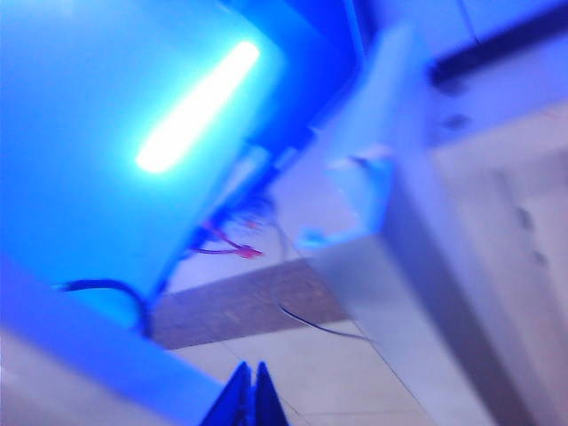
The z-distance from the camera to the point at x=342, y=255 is 4.8in.
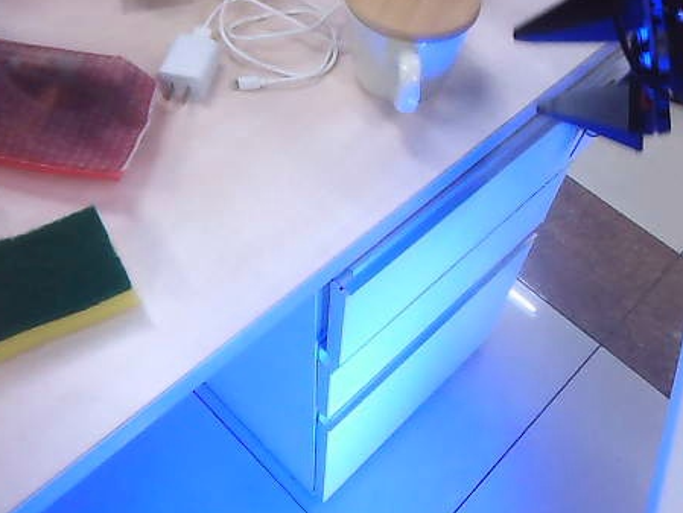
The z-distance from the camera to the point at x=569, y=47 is 24.5in.
